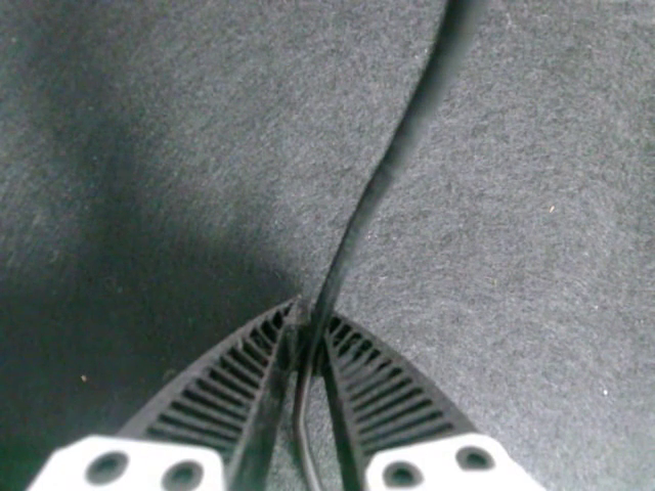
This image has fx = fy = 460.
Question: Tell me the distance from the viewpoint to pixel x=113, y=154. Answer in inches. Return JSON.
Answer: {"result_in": 5.4}

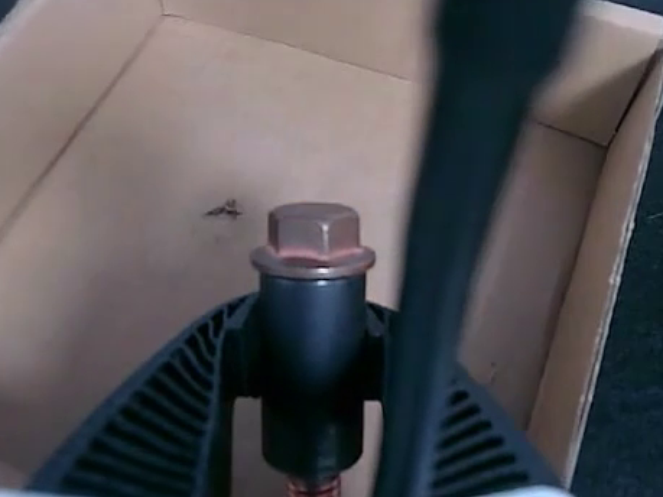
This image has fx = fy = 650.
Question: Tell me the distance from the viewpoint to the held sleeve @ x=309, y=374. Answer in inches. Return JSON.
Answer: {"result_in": 4.4}

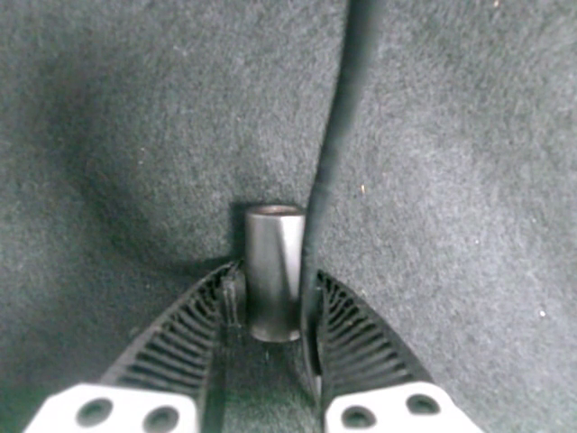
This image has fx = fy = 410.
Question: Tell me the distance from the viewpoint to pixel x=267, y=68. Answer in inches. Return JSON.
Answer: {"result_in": 4.9}

